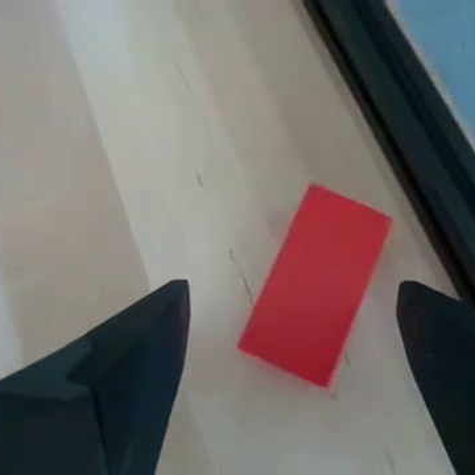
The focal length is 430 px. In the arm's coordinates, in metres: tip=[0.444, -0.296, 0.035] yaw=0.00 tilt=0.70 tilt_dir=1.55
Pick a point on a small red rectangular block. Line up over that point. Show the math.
Small red rectangular block: pixel (322, 272)
Going straight down, the gripper lands at: (287, 319)
Offset right in the image ≈ 0.011 m
Offset up in the image ≈ 0.014 m
Image right, in the arm's axes = (cos(yaw), sin(yaw)) = (cos(0.00), sin(0.00)) = (1.000, 0.000)
Image up, in the arm's axes = (-sin(yaw), cos(yaw)) = (0.000, 1.000)
Move = offset right · image right + offset up · image up = 0.011 · (1.000, 0.000) + 0.014 · (0.000, 1.000) = (0.011, 0.014) m
New position = tip + move = (0.444, -0.296) + (0.011, 0.014) = (0.455, -0.282) m
Length of the move = √(0.011² + 0.014²) = 0.018 m
Lined up before moving (within 0.02 m)? 0.018 < 0.02, so yes
